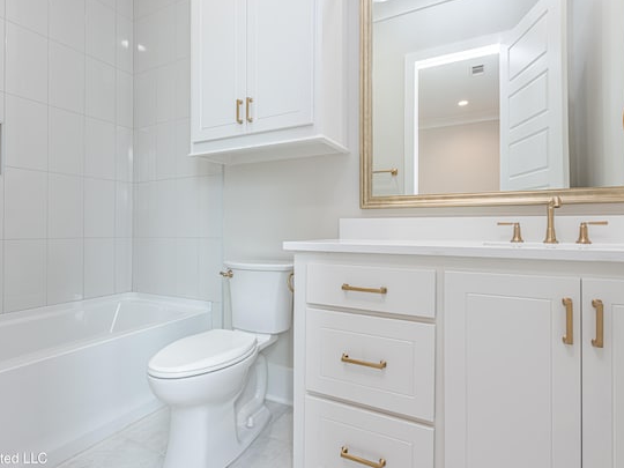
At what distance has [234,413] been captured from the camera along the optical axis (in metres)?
1.48

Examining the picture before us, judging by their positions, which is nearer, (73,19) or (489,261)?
(489,261)

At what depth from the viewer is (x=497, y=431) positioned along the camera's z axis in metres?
0.92

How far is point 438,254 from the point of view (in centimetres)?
99

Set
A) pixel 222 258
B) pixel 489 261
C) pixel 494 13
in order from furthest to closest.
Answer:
pixel 222 258
pixel 494 13
pixel 489 261

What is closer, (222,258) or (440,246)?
(440,246)

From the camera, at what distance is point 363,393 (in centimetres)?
110

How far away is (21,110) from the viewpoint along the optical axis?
1.96m

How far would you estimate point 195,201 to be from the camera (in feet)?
7.41

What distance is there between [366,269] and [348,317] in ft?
0.55

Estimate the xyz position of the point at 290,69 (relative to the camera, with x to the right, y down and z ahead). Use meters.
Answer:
(-0.09, -0.69, 1.48)

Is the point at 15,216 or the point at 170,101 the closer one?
the point at 15,216

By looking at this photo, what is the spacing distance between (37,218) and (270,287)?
1.46 m

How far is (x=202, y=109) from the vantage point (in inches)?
68.2

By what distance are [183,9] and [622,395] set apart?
2830mm

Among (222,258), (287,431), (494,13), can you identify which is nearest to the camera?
(494,13)

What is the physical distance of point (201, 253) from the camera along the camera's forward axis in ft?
7.33

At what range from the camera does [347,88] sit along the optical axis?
167 cm

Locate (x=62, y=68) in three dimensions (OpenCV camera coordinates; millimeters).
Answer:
(-1517, -1007, 2146)

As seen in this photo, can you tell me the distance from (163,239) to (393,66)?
1804 mm

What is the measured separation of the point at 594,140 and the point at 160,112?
2.41 metres

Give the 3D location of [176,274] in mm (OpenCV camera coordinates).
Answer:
(-907, 270, 2347)

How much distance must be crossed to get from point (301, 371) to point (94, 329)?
1685mm
